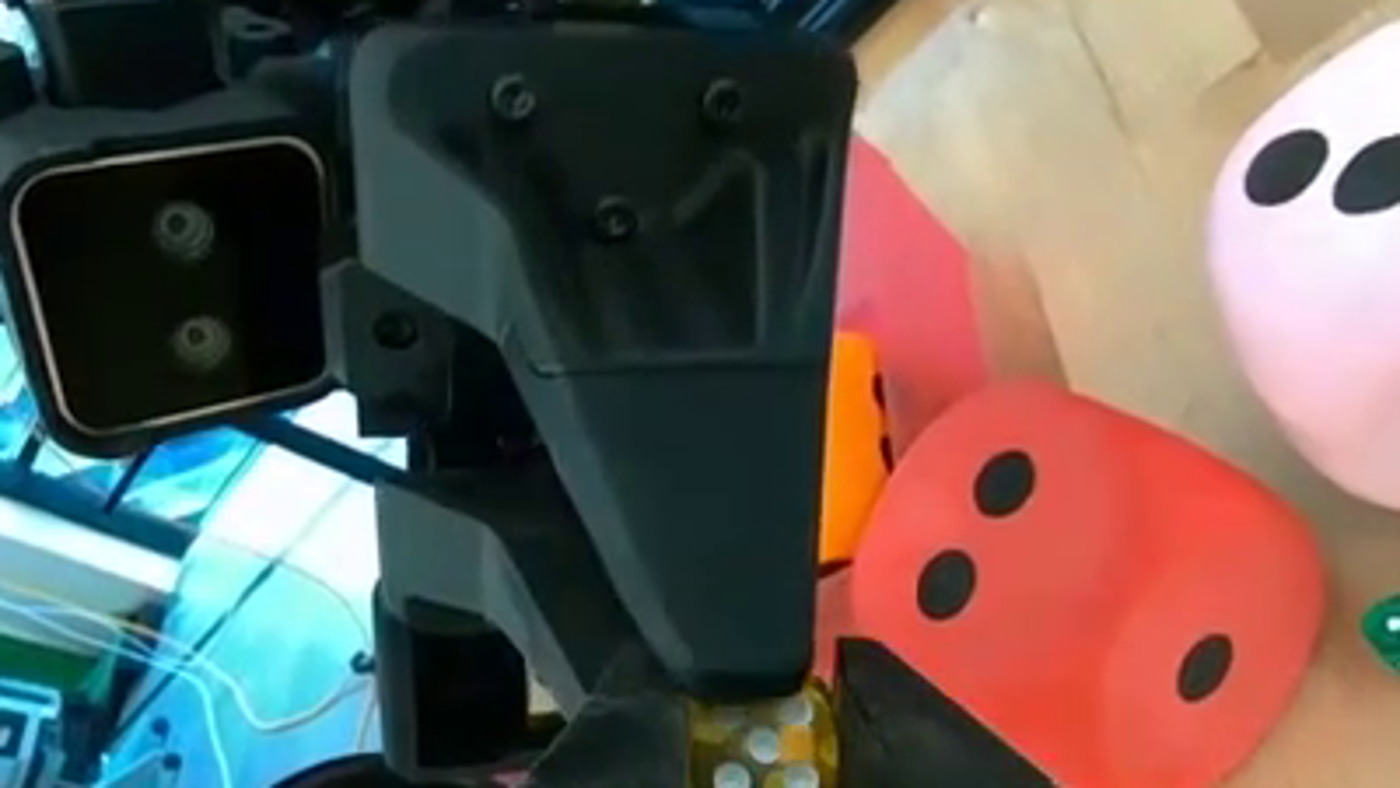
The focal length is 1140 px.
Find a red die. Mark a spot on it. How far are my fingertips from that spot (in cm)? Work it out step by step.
Where the fingertips would meet: pixel (725, 697), depth ≈ 11.0 cm
Red die: pixel (1086, 576), depth ≈ 27.1 cm
Ahead = object depth - fingertip depth = 27.1 - 11.0 = 16.1 cm
Right of the fingertips ≈ 10.2 cm
Down from the fingertips ≈ 0.0 cm
Total distance = sqrt(ahead^2 + right^2 + down^2) = sqrt(16.1^2 + 10.2^2 + 0.0^2) = 19.1 cm
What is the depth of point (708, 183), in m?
0.13
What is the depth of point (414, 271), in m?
0.13
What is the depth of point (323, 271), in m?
0.17
